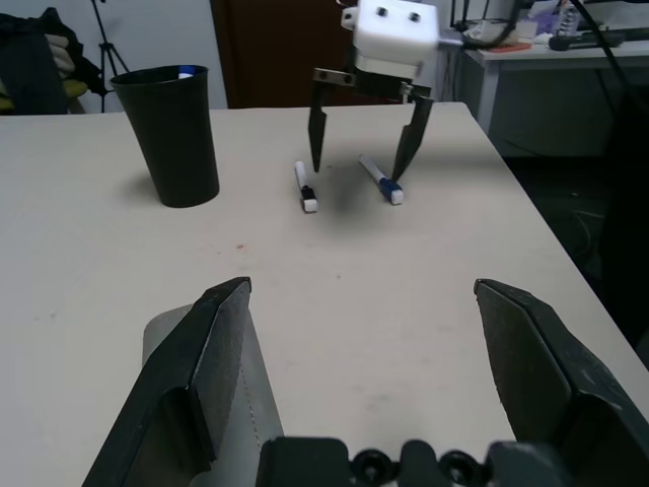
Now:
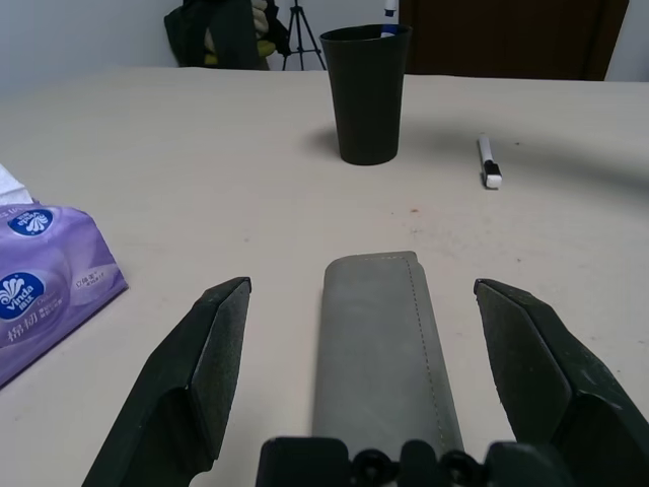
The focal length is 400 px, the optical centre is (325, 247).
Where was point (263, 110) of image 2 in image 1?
[68, 159]
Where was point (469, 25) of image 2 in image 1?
[285, 59]
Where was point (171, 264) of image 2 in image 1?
out of view
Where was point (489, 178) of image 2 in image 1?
[306, 202]
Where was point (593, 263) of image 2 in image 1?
[399, 267]
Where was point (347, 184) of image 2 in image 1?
[169, 230]
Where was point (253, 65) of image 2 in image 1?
[60, 107]
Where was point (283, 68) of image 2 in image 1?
[101, 108]
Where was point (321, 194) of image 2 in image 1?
[141, 245]
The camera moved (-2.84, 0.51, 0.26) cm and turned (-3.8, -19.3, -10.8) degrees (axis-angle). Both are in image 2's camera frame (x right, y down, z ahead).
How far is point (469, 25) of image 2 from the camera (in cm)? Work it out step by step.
In image 1: (285, 59)
Lens distortion: small
Without the rotation = (285, 59) rotated by (3.8, 19.3, 10.8) degrees = (464, 26)
Parallax in x = 464 - 469 = -5 px, too small to triangulate
Estimated depth ≈ 178.0 cm
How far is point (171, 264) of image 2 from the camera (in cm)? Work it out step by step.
In image 1: out of view, so can't triangulate
Estimated depth ≈ 29.2 cm
